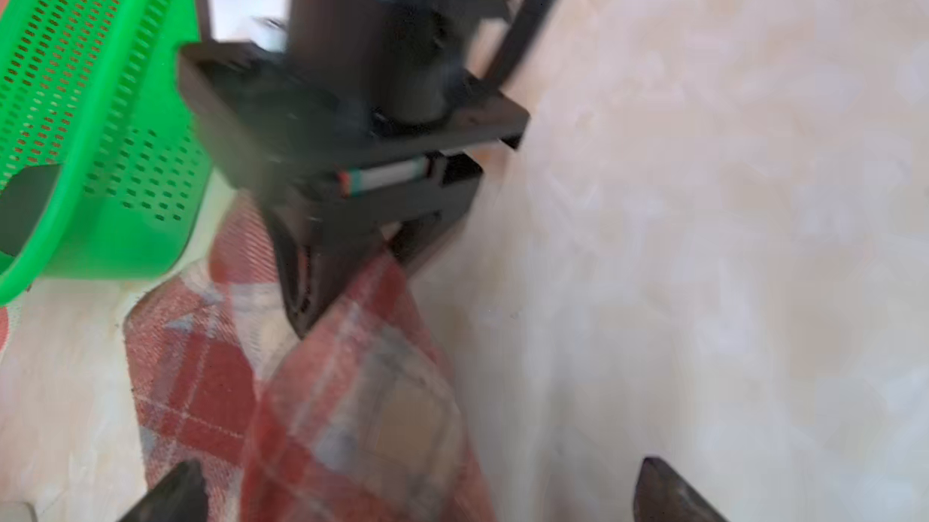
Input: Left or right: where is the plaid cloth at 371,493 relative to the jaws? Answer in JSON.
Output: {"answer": "left"}
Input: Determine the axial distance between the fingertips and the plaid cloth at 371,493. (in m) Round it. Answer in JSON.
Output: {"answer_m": 0.03}
